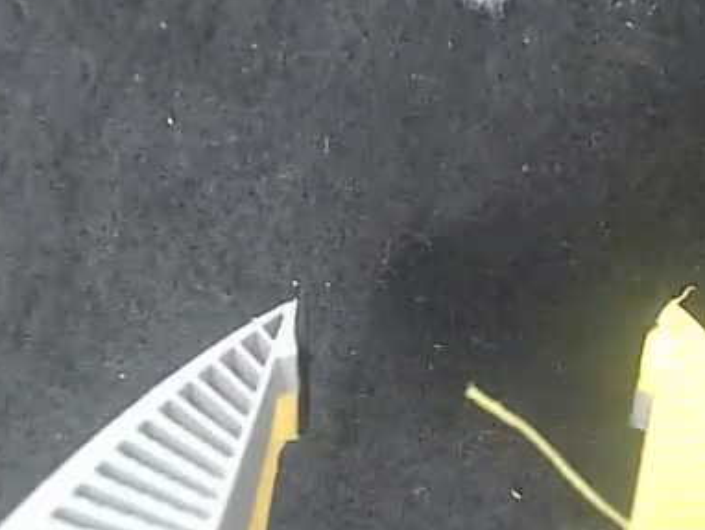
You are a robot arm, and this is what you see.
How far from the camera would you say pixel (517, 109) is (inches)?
5.5
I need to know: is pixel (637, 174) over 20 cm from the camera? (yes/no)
No.
